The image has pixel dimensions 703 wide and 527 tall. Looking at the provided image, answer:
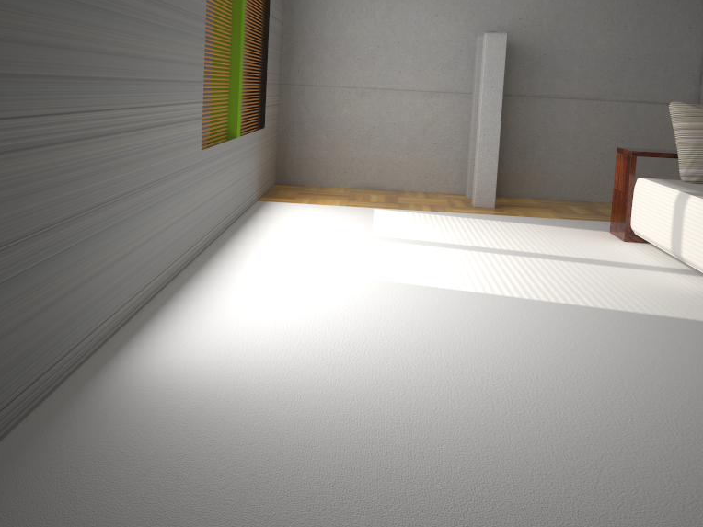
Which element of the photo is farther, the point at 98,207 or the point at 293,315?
the point at 293,315

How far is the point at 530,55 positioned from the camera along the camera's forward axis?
8.47 metres

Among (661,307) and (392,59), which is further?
(392,59)

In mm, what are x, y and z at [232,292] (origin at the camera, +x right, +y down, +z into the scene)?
(-626, 147, 4304)

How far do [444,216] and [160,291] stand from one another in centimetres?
353

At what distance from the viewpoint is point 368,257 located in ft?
17.5

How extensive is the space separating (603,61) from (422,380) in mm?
6332

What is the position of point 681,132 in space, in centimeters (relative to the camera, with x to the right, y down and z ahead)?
(251, -99, 616)

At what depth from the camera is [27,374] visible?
2629 mm

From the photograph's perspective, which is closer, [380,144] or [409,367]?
[409,367]

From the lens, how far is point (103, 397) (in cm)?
285

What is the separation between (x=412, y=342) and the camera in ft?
12.0

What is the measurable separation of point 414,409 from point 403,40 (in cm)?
627

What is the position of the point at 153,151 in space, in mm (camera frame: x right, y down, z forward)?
(-953, -537, 3856)

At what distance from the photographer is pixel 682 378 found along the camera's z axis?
3394 millimetres

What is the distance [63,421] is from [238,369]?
0.74 metres

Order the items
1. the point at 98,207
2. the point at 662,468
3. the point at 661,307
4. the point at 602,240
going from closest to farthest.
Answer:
the point at 662,468 → the point at 98,207 → the point at 661,307 → the point at 602,240

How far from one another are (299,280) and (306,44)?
461 centimetres

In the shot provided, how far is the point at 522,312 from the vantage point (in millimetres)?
4240

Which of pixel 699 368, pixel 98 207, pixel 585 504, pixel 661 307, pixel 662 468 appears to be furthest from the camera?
pixel 661 307

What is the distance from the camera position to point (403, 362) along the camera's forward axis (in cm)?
338

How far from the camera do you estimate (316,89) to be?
8619mm

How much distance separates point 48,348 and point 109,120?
940mm
